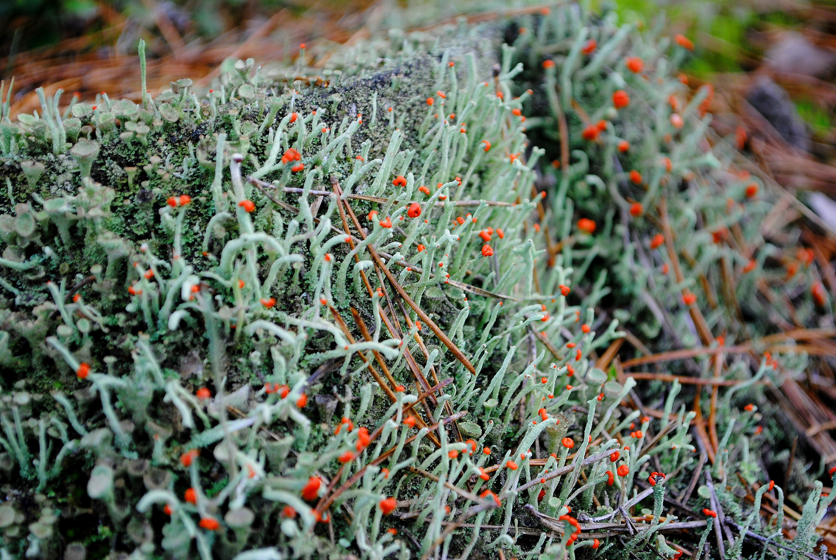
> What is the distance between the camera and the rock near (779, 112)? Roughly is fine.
13 in, roughly.
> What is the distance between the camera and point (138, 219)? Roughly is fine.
8 in, roughly.
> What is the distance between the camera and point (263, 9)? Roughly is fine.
13 in, roughly.
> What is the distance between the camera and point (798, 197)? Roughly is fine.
12 in, roughly.
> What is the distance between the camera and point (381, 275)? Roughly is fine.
8 in, roughly.
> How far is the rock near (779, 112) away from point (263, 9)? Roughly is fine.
Approximately 10 in.
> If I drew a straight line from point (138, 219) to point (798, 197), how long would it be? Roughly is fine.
I get 11 in.
